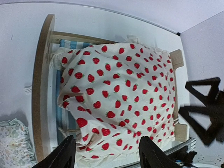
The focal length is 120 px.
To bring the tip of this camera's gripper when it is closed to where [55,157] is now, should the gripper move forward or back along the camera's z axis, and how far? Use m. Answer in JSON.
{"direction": "back", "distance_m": 0.033}

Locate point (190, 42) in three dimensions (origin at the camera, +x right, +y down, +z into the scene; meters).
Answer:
(0.568, -0.273, 0.655)

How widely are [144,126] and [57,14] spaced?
0.53 metres

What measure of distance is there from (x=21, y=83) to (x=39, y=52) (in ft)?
0.81

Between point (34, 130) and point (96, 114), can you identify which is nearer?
point (34, 130)

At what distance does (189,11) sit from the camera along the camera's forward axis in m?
0.48

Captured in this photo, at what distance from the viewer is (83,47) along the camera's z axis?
1.105 ft

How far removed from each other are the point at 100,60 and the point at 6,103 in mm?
357

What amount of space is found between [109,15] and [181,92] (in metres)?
0.57

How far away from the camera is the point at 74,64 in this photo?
26.6cm

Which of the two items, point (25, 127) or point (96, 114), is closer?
point (96, 114)

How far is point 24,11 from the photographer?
1.192 feet

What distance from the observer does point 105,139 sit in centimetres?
20.6

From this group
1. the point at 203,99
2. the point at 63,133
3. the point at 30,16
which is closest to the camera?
the point at 203,99

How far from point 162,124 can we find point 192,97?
46.5 cm

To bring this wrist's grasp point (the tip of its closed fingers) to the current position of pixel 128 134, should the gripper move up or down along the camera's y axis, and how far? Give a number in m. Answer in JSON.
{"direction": "down", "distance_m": 0.062}

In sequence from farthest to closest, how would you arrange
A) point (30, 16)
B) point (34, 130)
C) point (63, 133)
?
point (30, 16) > point (63, 133) > point (34, 130)

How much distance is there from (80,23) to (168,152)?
767 millimetres

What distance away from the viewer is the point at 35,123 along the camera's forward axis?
15.2 cm

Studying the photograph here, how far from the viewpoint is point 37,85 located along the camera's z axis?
0.17 meters

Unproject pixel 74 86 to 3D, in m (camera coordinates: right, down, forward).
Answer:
(-0.068, 0.010, 0.233)

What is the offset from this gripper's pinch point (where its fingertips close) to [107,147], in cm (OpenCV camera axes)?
(-0.2, 8.1, 12.7)

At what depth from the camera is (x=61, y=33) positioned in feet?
0.99

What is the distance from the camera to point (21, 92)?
33.1 centimetres

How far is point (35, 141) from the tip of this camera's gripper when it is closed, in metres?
0.13

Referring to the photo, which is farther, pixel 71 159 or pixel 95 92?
pixel 95 92

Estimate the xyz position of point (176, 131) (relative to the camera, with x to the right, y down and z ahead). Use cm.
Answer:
(28.4, 20.6, 41.5)
